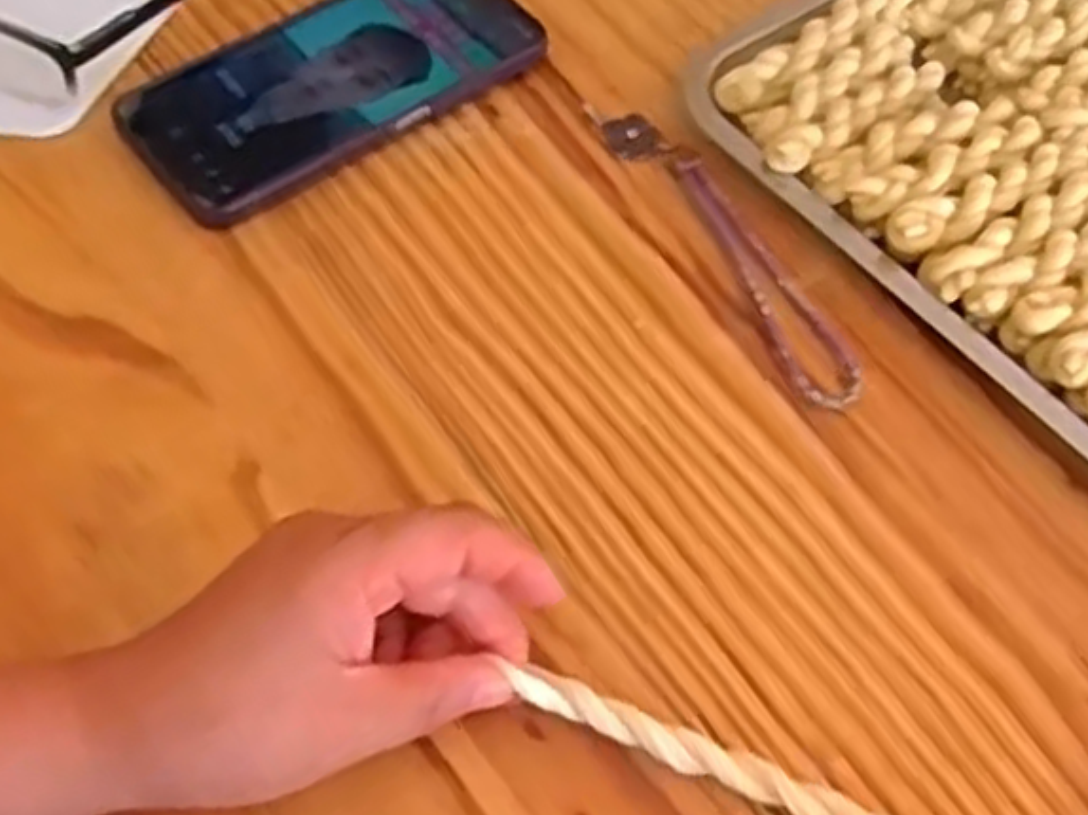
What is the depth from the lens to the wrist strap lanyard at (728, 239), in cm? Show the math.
Edges: (626, 113), (849, 407)
Real size across the view ≈ 14.2 cm
Apparent size = √((849 - 626)² + (407 - 113)²) = 369 px
Focal length ≈ 1270 px
Depth = focal length · real size / apparent size = 1270 · 14.2 / 369 = 48.9 cm
